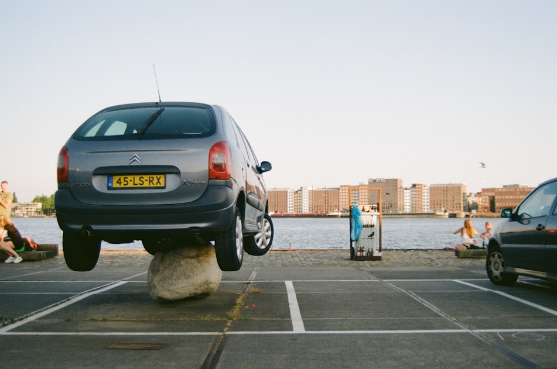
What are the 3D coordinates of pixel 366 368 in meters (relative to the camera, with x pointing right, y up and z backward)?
(0.67, -1.39, -4.41)

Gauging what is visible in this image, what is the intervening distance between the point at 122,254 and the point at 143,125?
14424mm

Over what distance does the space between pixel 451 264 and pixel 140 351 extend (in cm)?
1186

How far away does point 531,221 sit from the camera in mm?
8940

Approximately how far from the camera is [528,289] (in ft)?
31.2

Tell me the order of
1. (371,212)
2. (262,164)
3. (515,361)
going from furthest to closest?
(371,212)
(262,164)
(515,361)

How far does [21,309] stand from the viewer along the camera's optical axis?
737cm

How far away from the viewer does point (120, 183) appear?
569 cm

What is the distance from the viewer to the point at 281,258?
17.3 m

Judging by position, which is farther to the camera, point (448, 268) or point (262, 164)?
point (448, 268)

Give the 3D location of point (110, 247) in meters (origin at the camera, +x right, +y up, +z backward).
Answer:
(-12.64, -4.71, -43.71)

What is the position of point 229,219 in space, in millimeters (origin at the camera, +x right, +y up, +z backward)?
(-481, -348, -5747)

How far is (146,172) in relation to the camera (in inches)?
223

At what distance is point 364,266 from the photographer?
14.8m

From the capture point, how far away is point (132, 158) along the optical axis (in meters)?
5.70

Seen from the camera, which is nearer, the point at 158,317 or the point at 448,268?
the point at 158,317

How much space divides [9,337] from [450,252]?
16674 millimetres

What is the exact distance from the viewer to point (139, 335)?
18.8 feet

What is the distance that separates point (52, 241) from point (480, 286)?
51.0 meters

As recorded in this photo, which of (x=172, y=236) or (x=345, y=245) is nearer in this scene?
(x=172, y=236)

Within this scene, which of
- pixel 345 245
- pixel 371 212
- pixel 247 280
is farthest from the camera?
pixel 345 245

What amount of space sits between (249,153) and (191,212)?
6.89 ft

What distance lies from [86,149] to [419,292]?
5658 mm
